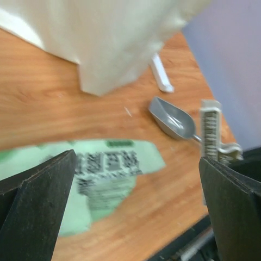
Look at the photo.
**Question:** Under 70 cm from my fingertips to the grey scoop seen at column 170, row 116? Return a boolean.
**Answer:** True

